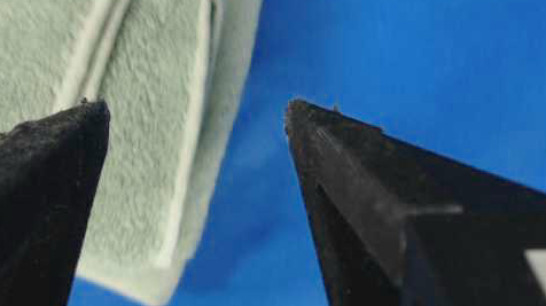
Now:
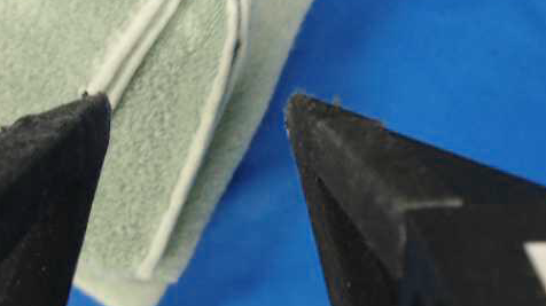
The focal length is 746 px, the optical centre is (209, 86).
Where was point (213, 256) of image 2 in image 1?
[221, 204]
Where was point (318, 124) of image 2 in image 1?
on the gripper
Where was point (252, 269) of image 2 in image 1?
[263, 210]
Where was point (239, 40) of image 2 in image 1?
[213, 4]
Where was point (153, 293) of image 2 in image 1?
[172, 275]
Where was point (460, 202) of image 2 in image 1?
on the gripper
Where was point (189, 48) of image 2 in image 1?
[161, 18]
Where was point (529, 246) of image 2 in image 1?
on the gripper
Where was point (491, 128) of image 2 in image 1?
[480, 20]
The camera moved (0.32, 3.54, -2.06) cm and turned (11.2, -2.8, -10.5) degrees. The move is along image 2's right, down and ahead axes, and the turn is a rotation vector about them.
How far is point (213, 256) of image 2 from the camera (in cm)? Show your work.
In image 1: (221, 204)
Lens distortion: small
Corrected for the turn = (221, 204) rotated by (-11.2, 2.8, 10.5) degrees = (222, 363)
Shift in y = 363 - 256 = 107 px
Pixels from centre = 363 - 86 = 277 px
Depth = (focal length × move down - pixels from centre × move ahead) / shift = (746 × 3.54 - 277 × (-2.06)) / 107 = (2640.84 - (-570.62)) / 107 = 3211.46 / 107 = 30.0 cm
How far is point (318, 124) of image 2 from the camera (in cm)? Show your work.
In image 1: it moves with the camera, so can't triangulate
Estimated depth ≈ 13.6 cm
